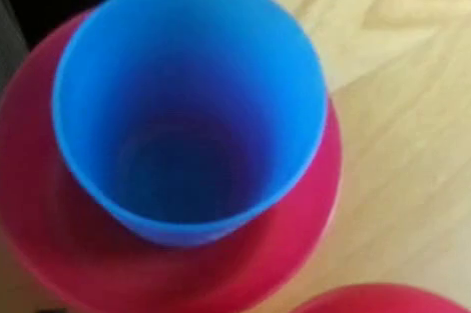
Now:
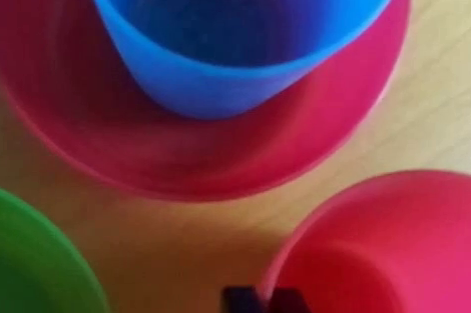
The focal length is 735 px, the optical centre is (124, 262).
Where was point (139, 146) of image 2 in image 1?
[131, 278]
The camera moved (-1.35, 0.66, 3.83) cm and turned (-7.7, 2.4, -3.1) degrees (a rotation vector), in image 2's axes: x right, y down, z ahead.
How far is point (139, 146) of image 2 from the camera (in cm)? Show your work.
Match in image 1: (131, 278)
Lens distortion: small
Without the rotation = (131, 278) rotated by (7.7, -2.4, 3.1) degrees = (102, 178)
Shift in x = 102 - 139 = -37 px
Pixels from centre = 102 - 124 = -22 px
Depth = (focal length * move right - pixels from centre * move ahead) / shift = (735 * (-1.35) - (-22) * 3.83) / (-37) = (-992.25 - (-84.26)) / (-37) = -907.99 / (-37) = 24.5 cm
